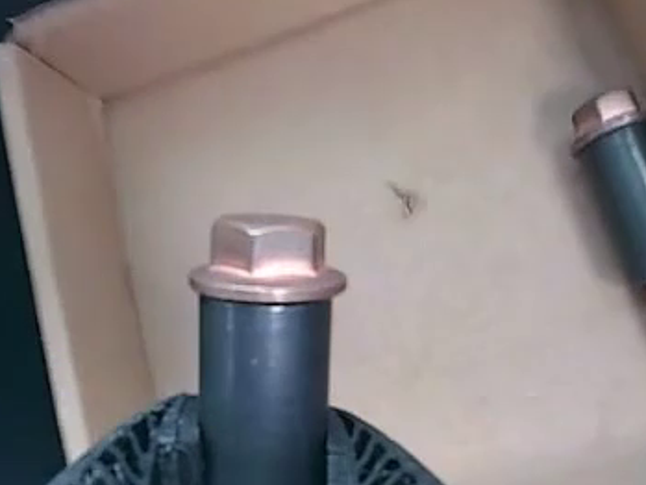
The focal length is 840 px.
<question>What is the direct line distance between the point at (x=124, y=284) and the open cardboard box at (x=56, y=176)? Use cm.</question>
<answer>3</answer>
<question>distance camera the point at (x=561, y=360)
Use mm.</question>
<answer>195</answer>
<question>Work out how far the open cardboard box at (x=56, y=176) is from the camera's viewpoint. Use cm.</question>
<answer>20</answer>
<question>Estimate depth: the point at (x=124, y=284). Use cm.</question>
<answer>21</answer>
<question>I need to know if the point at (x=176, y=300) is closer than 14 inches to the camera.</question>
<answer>yes</answer>
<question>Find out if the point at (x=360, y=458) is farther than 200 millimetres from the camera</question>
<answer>no</answer>
